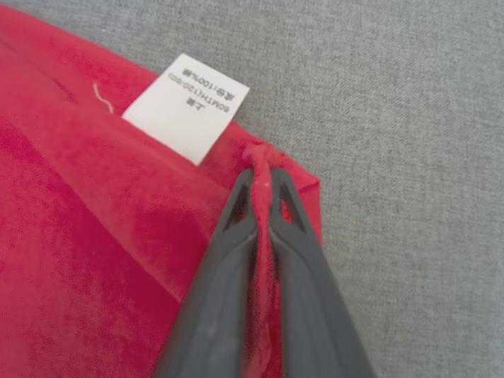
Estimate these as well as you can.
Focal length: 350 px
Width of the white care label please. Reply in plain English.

About 2.7cm.

